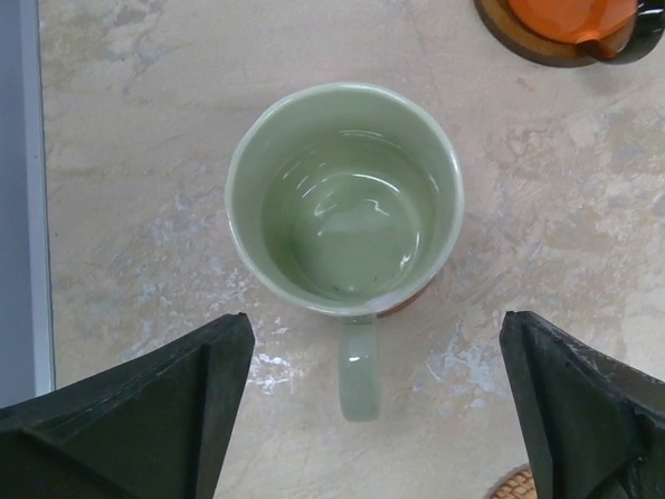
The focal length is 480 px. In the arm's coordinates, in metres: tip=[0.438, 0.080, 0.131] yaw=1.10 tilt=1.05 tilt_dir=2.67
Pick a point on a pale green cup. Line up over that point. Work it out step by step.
Pale green cup: at (345, 181)
Spot straight below the gripper: (387, 335)
Error right in the image: about -0.025 m
Error up in the image: about 0.086 m
Image right, in the arm's axes = (cos(yaw), sin(yaw)) = (cos(1.10), sin(1.10)) = (0.454, 0.891)
Image up, in the arm's axes = (-sin(yaw), cos(yaw)) = (-0.891, 0.454)
Move = error right * image right + error up * image up = -0.025 * (0.454, 0.891) + 0.086 * (-0.891, 0.454) = (-0.088, 0.017) m
New position = tip + move = (0.438, 0.080) + (-0.088, 0.017) = (0.350, 0.097) m
Length of the move = sqrt((-0.088)^2 + 0.017^2) = 0.090 m
Already lined up (within 0.02 m)? 0.090 >= 0.02, so no
